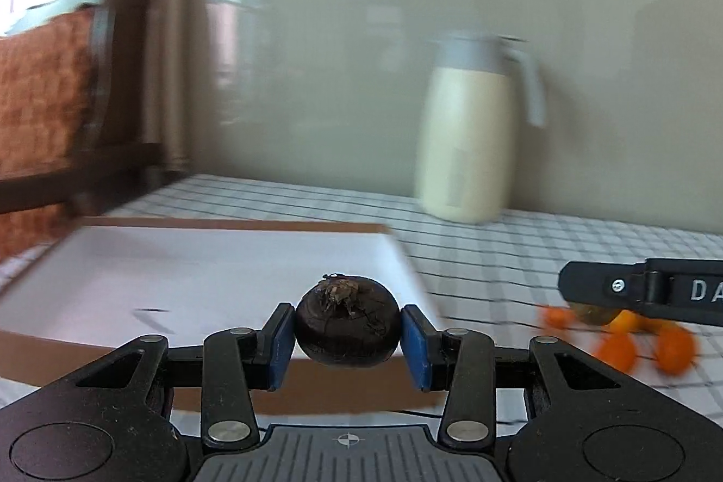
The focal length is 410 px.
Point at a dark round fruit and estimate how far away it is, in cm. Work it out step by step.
Pixel: (347, 320)
Opposite edges: (344, 365), (352, 276)
Apparent span = sqrt((352 - 344)^2 + (365 - 276)^2) = 89 px
Physical span: about 3.1 cm
Depth = focal length * physical span / apparent span = 410 * 3.1 / 89 = 14.3 cm
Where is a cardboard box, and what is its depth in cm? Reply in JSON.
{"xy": [118, 280], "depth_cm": 34.0}
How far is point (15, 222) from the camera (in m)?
0.611
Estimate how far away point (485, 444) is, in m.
0.057
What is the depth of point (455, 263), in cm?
43.7
